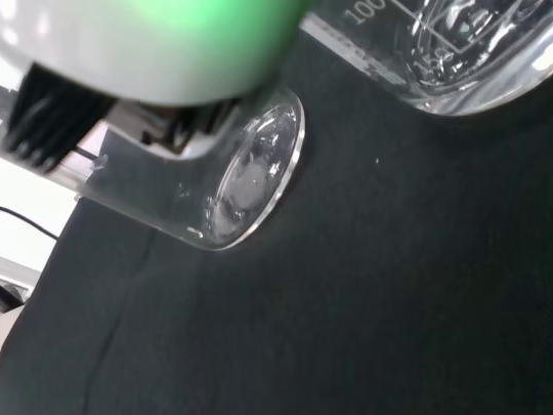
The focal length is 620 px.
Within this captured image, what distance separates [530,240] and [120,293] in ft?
0.722

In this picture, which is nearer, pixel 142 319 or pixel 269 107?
pixel 269 107

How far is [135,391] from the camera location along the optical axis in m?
0.221

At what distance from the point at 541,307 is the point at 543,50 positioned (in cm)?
5.1

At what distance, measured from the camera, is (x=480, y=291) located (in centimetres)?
11.0

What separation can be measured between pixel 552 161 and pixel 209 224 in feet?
0.386

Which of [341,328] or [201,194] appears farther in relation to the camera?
[201,194]

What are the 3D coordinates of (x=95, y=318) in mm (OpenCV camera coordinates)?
(-88, 54, 305)

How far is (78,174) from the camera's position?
182 mm

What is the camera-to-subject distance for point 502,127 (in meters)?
0.124

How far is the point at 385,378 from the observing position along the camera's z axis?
0.120 m

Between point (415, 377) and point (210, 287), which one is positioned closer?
point (415, 377)

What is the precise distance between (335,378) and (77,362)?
0.661 ft

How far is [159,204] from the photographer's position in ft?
0.640

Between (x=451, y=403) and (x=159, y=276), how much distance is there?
0.170 m

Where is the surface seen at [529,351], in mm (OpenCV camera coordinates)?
(39, 22, 96)

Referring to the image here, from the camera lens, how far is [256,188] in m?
0.201

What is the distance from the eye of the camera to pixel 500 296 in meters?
0.106

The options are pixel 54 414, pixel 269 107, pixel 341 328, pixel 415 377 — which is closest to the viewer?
pixel 415 377

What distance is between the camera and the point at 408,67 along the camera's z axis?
0.130 metres

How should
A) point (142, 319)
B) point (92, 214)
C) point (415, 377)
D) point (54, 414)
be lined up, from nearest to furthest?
1. point (415, 377)
2. point (142, 319)
3. point (54, 414)
4. point (92, 214)

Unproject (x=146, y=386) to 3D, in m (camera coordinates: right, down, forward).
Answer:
(-0.044, 0.062, 0.215)
